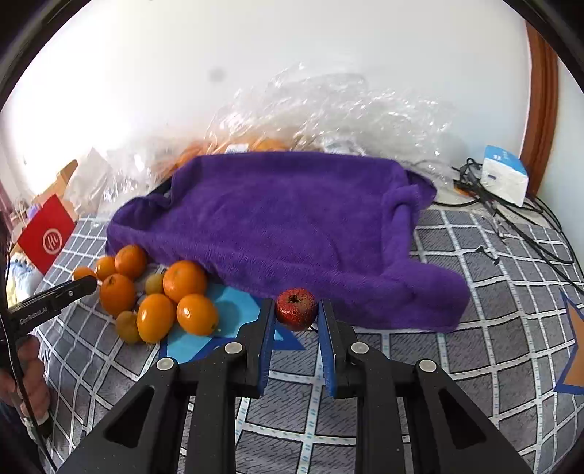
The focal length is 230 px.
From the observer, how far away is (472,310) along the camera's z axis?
0.437 ft

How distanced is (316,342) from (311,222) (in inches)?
4.86

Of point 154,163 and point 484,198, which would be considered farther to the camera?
point 154,163

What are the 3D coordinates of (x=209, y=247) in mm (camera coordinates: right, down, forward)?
(-68, -1, 168)

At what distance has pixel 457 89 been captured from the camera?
0.262 metres

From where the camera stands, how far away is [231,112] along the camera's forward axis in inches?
14.18

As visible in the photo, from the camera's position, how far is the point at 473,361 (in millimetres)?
105

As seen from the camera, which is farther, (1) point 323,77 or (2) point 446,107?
(1) point 323,77

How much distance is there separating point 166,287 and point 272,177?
216 millimetres

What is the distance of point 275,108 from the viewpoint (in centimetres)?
35.5

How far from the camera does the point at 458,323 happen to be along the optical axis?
12.9cm

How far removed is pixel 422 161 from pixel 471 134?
0.594 feet

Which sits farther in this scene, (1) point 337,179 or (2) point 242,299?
(1) point 337,179

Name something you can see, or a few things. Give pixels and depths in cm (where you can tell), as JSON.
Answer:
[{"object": "purple towel", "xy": [292, 226], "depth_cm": 22.6}, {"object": "orange star", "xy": [576, 350]}, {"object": "blue paper star", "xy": [227, 309], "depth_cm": 16.8}, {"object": "white-blue box", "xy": [506, 178]}, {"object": "small red fruit", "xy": [295, 309], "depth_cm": 10.7}]

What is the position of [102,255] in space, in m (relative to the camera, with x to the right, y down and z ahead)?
(-0.279, 0.009, 0.236)

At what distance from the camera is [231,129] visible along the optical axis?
375 mm

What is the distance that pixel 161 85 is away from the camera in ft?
1.176

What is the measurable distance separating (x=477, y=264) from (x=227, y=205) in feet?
0.941
